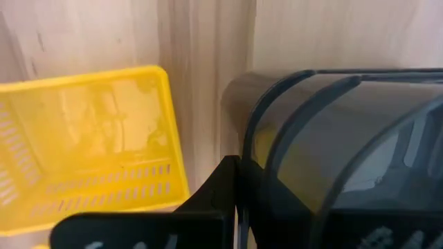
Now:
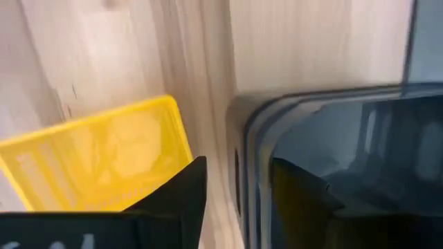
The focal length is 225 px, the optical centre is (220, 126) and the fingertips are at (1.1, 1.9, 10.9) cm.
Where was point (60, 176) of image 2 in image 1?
[21, 147]
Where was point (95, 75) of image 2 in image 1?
[69, 27]
